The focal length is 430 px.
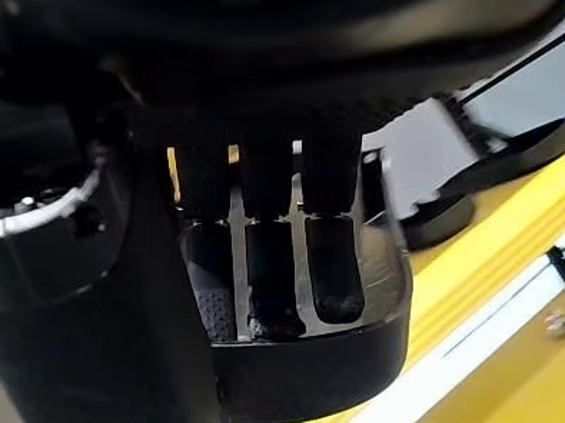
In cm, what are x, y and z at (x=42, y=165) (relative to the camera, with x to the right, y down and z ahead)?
(-2.9, -0.6, 4.8)

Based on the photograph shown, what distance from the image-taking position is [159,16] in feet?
0.149

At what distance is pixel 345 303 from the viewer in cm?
9.0

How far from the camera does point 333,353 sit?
3.36 inches

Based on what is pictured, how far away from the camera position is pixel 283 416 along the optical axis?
0.089m

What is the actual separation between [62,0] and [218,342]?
0.199ft

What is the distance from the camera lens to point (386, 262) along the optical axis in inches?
3.92

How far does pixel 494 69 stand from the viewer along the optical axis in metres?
0.061

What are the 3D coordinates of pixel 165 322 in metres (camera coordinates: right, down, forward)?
(-0.016, 0.015, 0.057)

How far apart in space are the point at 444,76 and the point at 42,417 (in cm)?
7.0

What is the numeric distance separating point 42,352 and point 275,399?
50mm

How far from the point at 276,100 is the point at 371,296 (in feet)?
0.173

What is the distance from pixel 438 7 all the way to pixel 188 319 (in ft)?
0.161

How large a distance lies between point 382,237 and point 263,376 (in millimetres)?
43

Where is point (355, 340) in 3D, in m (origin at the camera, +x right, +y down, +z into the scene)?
(0.014, 0.026, 0.086)

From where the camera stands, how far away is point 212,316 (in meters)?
0.085

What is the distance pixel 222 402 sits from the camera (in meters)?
0.077

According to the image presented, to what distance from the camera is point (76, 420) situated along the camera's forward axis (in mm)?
56
